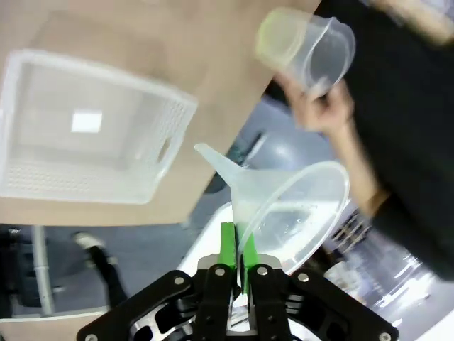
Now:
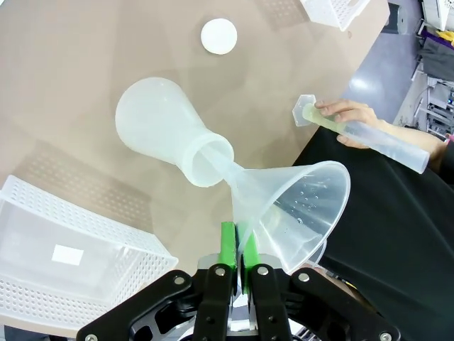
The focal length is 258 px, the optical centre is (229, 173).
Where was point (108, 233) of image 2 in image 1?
[122, 79]
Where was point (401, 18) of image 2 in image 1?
out of view
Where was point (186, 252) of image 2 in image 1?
[207, 111]
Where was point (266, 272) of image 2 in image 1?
on the gripper
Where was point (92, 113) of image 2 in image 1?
out of view
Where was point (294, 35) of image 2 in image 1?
out of view
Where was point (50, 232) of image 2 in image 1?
[67, 99]
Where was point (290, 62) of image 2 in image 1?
out of view
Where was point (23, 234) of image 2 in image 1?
[41, 107]
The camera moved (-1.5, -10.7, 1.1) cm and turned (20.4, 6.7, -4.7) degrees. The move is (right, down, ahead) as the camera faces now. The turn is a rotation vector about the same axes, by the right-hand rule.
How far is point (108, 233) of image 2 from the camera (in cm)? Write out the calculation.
Match in image 1: (122, 79)
Lens distortion: too large to triangulate
Depth ≈ 31.6 cm
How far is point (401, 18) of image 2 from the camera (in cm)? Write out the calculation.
Match in image 1: out of view, so can't triangulate
Depth ≈ 148.5 cm
